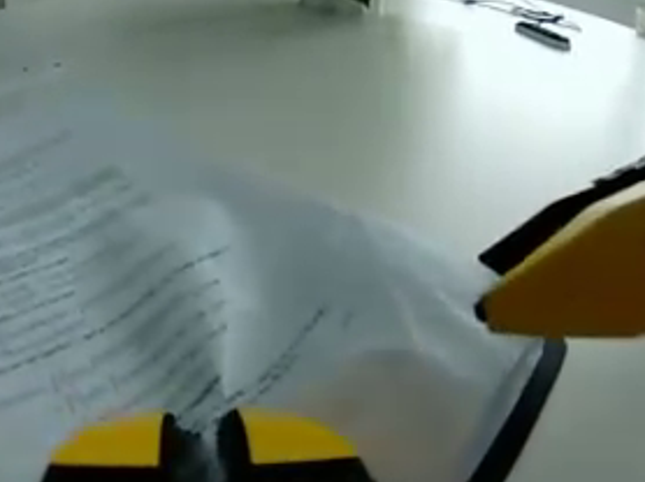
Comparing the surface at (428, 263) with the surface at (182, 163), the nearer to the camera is the surface at (428, 263).
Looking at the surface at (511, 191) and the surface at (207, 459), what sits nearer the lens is the surface at (207, 459).
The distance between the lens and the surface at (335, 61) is 446 millimetres.
